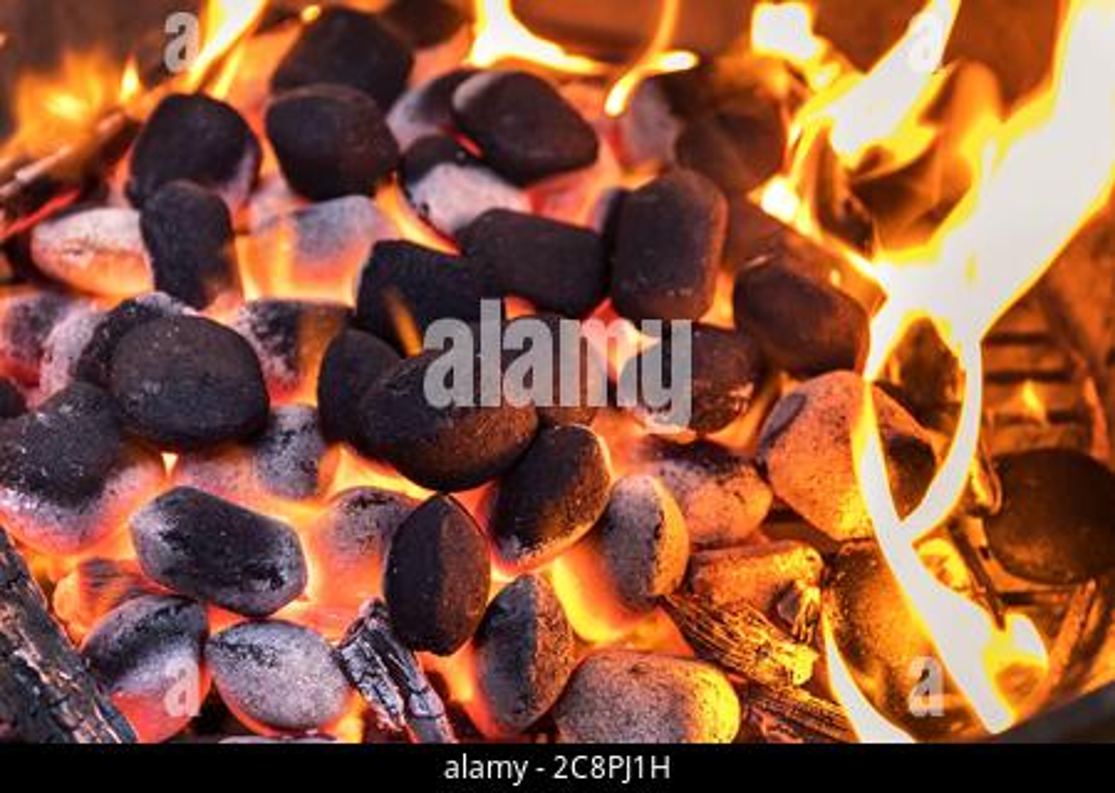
[request] How much does the ash-covered briquette @ <647, 702> measure along its longest side?
[reply] 55 millimeters
[request] How wide do my fingers need to spread to hold the charcoal briquette @ <439, 432>?
[reply] 53 millimeters
[request] How far should the jaws open to grab the burning wood stick @ <742, 640>?
[reply] 21 millimeters
[request] In three-dimensional space, how far apart are the ash-covered briquette @ <647, 702> and the burning wood stick @ <742, 640>?
[reply] 44 millimeters
